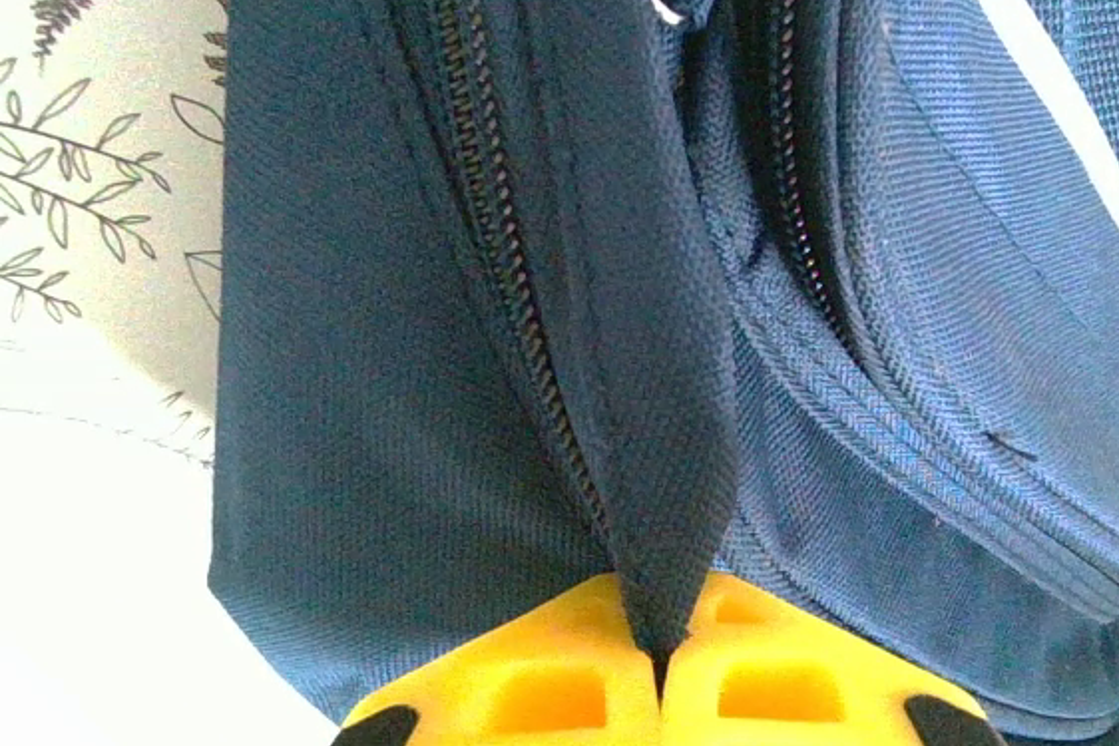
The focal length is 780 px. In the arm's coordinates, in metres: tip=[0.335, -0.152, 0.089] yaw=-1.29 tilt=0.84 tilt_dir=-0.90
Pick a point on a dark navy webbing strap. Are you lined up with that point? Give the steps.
Dark navy webbing strap: pixel (648, 307)
Going straight down, the gripper lands at: (548, 558)
Error right in the picture ≈ -0.005 m, ignoring height (the point only appears right of the landing spot because of the viewpoint)
Error up in the picture ≈ 0.038 m
Picture right, in the arm's axes = (cos(yaw), sin(yaw)) = (cos(-1.29), sin(-1.29)) = (0.277, -0.961)
Picture up, in the arm's axes = (-sin(yaw), cos(yaw)) = (0.961, 0.277)
Move = error right * picture right + error up * picture up = -0.005 * (0.277, -0.961) + 0.038 * (0.961, 0.277) = (0.035, 0.015) m
Goal = tip + move = (0.335, -0.152) + (0.035, 0.015) = (0.370, -0.137) m
Length of the move = sqrt(0.035^2 + 0.015^2) = 0.038 m
Lined up (within 0.02 m)? 0.038 >= 0.02, so no
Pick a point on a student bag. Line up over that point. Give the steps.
Student bag: pixel (379, 448)
Going straight down, the gripper lands at: (548, 558)
Error right in the picture ≈ -0.013 m
Error up in the picture ≈ 0.014 m
Picture right, in the arm's axes = (cos(yaw), sin(yaw)) = (cos(-1.29), sin(-1.29)) = (0.277, -0.961)
Picture up, in the arm's axes = (-sin(yaw), cos(yaw)) = (0.961, 0.277)
Move = error right * picture right + error up * picture up = -0.013 * (0.277, -0.961) + 0.014 * (0.961, 0.277) = (0.010, 0.016) m
Goal = tip + move = (0.335, -0.152) + (0.010, 0.016) = (0.345, -0.136) m
Length of the move = sqrt(0.010^2 + 0.016^2) = 0.019 m
Lined up already (within 0.02 m)? 0.019 < 0.02, so yes
